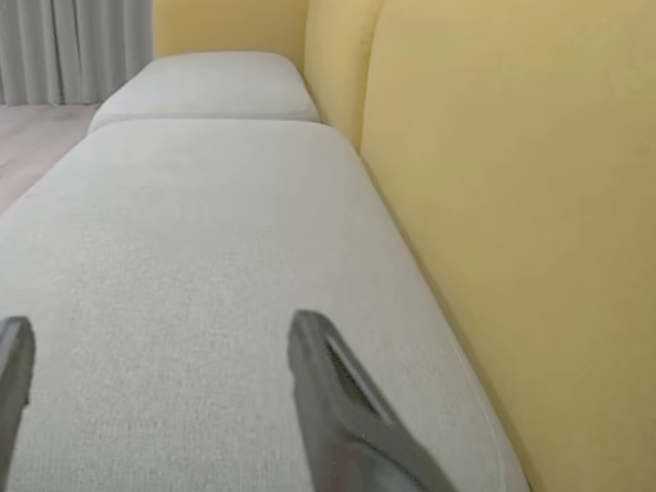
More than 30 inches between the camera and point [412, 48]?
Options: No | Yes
Yes
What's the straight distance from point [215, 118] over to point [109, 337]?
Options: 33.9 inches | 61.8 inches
33.9 inches
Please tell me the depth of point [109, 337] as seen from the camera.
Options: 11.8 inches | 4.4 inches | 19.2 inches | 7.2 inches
19.2 inches
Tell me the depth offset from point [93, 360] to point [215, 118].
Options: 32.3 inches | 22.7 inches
32.3 inches
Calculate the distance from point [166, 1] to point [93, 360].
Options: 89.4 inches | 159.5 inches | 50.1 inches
89.4 inches
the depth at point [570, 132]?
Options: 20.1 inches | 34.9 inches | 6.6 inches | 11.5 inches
20.1 inches
